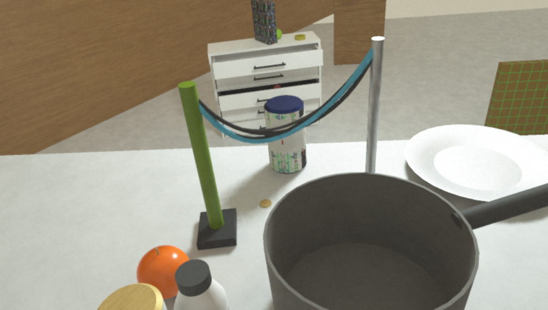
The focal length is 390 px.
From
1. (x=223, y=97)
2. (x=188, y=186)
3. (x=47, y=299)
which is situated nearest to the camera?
(x=47, y=299)

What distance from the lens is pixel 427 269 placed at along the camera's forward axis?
460 millimetres

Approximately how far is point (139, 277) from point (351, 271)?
25.1 cm

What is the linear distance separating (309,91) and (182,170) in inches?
62.84

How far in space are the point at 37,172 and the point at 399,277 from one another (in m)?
0.68

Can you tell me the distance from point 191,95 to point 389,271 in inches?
12.40

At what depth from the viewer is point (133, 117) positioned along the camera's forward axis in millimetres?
2747

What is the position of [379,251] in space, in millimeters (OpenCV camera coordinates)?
(136, 124, 497)

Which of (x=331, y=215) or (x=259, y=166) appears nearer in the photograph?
(x=331, y=215)

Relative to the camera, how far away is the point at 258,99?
7.178 ft

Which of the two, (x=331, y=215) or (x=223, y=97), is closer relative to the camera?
(x=331, y=215)

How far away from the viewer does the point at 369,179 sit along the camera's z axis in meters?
0.46

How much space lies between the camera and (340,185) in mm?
466

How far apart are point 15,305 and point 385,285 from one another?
1.483ft

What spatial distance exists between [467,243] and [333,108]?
0.20 m

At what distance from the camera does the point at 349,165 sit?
675mm

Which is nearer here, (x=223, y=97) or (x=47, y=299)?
(x=47, y=299)

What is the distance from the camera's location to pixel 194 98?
0.44 m

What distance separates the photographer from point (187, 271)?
33.5 centimetres

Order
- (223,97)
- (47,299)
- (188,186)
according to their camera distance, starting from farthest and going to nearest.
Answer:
1. (223,97)
2. (188,186)
3. (47,299)

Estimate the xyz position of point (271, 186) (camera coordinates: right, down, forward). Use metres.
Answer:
(-0.004, 0.053, 0.640)

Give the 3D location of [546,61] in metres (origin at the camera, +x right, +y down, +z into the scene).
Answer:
(1.314, -0.454, 1.864)

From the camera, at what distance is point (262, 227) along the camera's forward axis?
559mm
